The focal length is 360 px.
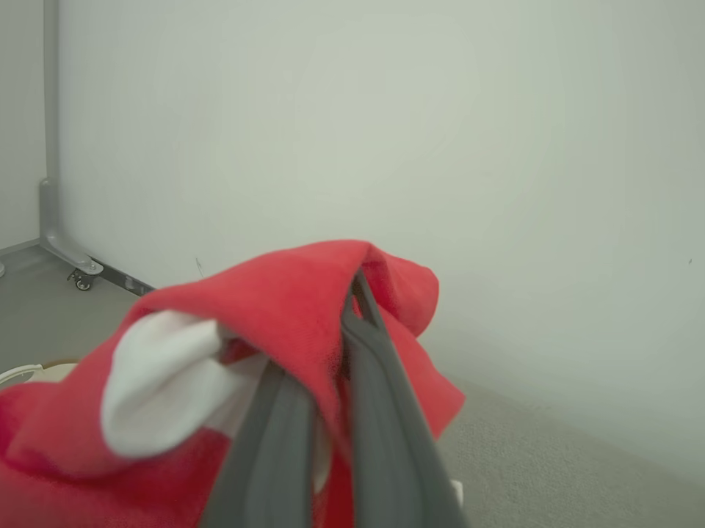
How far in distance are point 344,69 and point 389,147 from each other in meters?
0.149

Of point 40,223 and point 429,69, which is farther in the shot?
point 40,223

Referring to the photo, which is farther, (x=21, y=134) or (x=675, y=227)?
(x=21, y=134)

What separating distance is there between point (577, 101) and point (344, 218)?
0.397 meters

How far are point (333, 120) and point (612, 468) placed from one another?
2.045ft

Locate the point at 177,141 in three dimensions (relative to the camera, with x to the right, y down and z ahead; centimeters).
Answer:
(-36.6, -25.9, 72.2)

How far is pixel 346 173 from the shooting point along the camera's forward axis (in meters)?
0.663

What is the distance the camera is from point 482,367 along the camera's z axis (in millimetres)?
742

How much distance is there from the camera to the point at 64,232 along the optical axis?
89.1cm

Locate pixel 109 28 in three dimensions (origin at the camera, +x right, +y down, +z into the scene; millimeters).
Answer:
(-490, -478, 665)

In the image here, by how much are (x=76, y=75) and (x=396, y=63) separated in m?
0.703

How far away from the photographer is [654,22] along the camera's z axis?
0.478 meters

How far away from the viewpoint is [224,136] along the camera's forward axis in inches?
27.27

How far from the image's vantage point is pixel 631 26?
0.486 meters

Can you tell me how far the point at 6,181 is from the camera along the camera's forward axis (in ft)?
2.379

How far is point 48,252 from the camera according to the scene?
93.3 cm

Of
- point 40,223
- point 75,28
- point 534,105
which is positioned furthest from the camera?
point 40,223

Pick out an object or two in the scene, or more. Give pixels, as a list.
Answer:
- clothing [257,353]
